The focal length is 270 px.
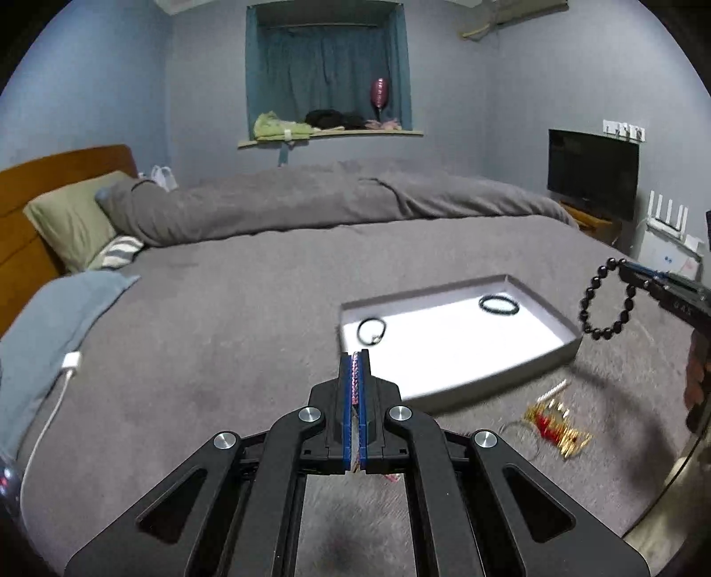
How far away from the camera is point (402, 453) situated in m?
0.07

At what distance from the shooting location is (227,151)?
189.8 cm

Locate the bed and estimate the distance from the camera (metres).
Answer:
[222,333], 0.385 metres

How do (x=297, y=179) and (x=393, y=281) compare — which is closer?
(x=393, y=281)

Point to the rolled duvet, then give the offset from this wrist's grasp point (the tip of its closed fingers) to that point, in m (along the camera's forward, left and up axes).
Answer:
[333,200], offset (0.686, 0.068, 0.326)

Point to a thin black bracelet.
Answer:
(371, 332)

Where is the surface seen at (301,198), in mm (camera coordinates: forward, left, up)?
(822, 171, 305)

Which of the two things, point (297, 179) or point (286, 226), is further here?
point (297, 179)

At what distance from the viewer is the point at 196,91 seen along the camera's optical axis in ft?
5.04

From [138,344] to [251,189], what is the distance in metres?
0.77

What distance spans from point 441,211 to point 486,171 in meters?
2.02

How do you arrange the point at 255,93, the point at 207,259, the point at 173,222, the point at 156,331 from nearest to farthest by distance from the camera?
the point at 156,331 → the point at 207,259 → the point at 173,222 → the point at 255,93

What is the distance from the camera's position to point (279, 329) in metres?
0.39

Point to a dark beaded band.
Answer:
(499, 305)

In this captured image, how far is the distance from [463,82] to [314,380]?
2838mm

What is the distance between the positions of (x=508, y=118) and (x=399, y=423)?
2.64 meters

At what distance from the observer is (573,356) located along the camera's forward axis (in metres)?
0.27

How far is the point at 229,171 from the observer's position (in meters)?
1.99

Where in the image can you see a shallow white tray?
(547, 351)

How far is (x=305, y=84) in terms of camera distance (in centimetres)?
218.4

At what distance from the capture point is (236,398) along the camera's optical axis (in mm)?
279

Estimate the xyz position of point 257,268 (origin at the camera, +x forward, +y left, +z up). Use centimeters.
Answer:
(58.3, 21.9, 5.6)
